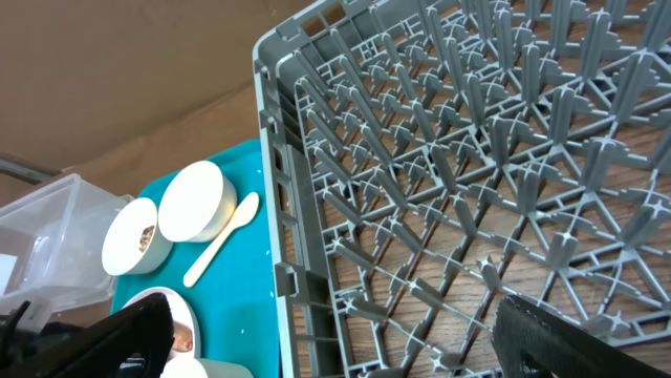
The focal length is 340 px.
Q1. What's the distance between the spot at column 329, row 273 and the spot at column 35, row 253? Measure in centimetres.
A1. 70.1 cm

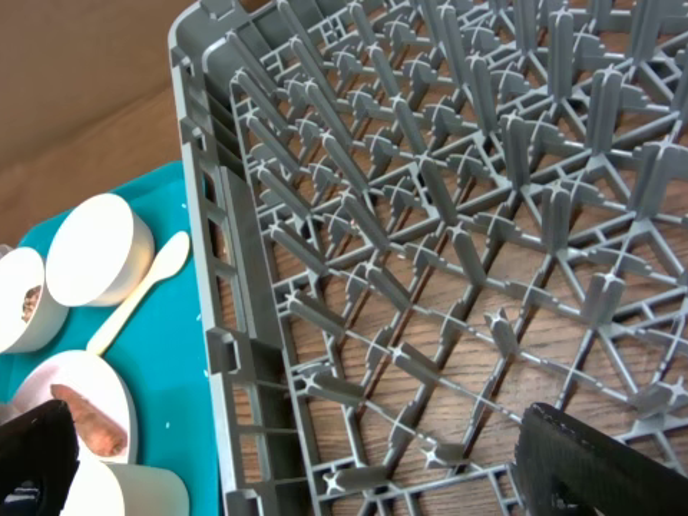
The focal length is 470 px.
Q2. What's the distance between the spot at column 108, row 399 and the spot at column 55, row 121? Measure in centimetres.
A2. 41.5 cm

